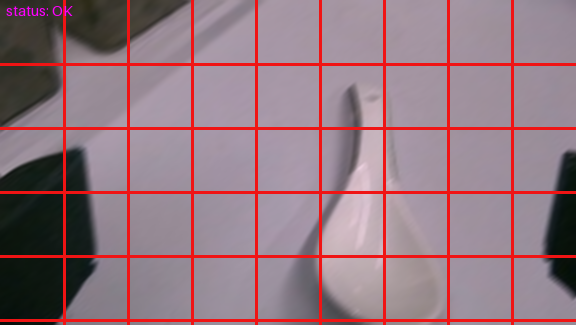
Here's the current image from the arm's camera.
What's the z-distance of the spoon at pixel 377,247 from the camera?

18.3 centimeters

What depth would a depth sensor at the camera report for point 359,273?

17.4 centimeters

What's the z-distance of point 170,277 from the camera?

16.8 centimeters

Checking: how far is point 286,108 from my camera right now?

23.1 centimeters

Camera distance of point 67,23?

23.0 centimeters

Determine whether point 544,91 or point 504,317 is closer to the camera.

point 504,317

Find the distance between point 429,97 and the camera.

25.4 centimeters

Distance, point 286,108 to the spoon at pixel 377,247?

8.3 centimeters

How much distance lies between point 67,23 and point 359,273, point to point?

18.3 centimeters

